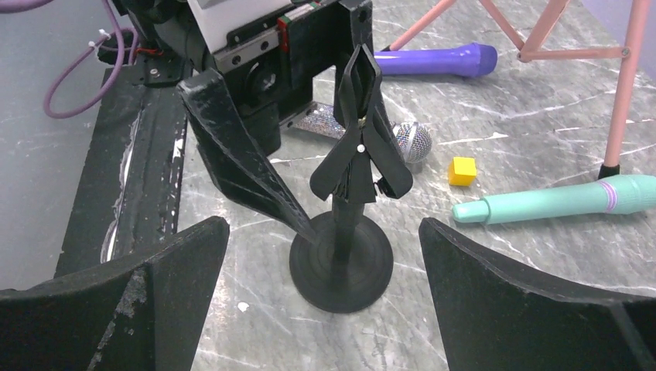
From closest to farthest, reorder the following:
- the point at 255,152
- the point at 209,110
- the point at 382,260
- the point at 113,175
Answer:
1. the point at 209,110
2. the point at 255,152
3. the point at 382,260
4. the point at 113,175

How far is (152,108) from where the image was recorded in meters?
0.47

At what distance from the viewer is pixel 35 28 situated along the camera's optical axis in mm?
552

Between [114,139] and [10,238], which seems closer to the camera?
[10,238]

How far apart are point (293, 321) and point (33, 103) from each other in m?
0.48

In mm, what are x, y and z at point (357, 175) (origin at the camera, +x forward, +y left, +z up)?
(169, -12, 4)

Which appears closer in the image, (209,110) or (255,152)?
(209,110)

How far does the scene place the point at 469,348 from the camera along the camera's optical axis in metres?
0.10

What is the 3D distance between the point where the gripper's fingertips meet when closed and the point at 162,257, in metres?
0.07

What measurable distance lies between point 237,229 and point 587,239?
1.307 ft

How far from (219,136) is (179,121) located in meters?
0.32

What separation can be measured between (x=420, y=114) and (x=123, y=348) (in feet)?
1.48

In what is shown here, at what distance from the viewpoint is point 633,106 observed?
49.0 centimetres

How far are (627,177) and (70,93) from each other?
0.73m

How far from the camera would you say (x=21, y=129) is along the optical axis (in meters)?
0.44

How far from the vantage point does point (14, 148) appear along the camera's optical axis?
42.8 cm

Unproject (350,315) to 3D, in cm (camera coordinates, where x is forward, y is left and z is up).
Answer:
(33.3, -1.6, -13.1)

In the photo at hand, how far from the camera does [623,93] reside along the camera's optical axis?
0.37m

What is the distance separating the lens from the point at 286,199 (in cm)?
20.7

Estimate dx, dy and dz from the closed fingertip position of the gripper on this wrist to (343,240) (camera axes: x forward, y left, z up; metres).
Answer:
(0.157, -0.015, -0.033)

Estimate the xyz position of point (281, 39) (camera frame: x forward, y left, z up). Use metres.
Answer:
(0.200, 0.031, 0.087)

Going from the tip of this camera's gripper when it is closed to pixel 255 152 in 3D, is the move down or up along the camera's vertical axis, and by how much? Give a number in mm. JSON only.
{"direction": "up", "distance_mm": 37}

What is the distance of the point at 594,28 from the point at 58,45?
903mm

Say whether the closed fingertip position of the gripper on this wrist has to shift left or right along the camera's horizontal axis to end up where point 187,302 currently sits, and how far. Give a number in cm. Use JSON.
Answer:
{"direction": "left", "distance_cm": 4.3}

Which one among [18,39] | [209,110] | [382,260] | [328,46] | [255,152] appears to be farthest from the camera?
[18,39]

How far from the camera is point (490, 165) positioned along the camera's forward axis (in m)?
0.43

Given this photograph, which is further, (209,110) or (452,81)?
(452,81)
